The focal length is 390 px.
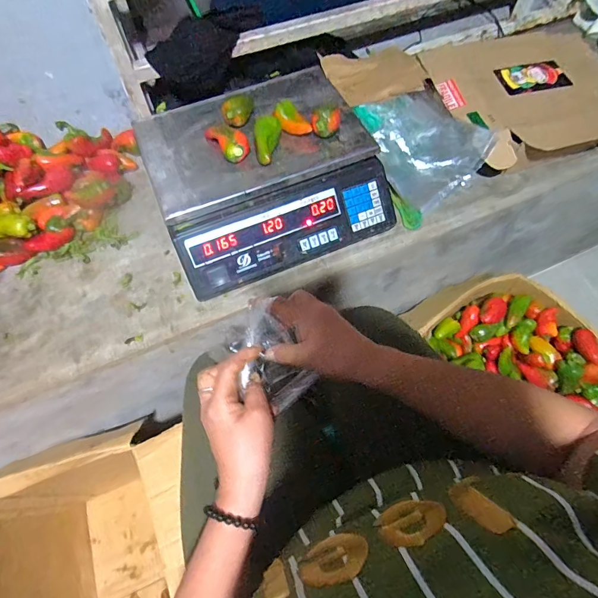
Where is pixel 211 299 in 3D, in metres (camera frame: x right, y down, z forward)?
(-0.134, 0.000, 0.596)

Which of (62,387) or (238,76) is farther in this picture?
(238,76)

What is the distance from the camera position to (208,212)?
1.829 ft

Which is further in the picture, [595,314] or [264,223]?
[595,314]

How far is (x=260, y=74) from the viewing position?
754 mm

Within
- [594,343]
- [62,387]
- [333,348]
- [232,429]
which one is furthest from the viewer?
[594,343]

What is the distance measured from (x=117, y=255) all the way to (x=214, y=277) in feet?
0.616

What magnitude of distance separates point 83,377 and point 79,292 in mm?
137

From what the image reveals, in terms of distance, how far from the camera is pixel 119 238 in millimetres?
662

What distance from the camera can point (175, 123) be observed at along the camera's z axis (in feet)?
2.044

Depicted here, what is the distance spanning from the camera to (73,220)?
0.655 m

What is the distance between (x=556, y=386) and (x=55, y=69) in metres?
1.038

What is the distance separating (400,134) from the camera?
2.269ft

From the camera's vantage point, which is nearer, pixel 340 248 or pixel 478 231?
pixel 340 248

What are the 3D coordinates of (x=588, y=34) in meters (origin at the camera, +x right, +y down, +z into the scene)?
(0.673, -0.613, 0.908)

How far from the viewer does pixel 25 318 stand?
594mm

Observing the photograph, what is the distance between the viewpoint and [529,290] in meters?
0.786

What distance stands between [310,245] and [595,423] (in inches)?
16.13

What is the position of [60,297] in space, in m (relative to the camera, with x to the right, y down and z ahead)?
(-0.372, -0.002, 0.612)

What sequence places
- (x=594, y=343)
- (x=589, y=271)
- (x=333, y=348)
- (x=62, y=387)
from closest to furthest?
(x=333, y=348), (x=62, y=387), (x=594, y=343), (x=589, y=271)

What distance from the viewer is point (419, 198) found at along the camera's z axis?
0.666 meters

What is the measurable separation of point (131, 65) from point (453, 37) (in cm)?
69.2

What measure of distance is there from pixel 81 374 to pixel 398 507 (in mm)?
480
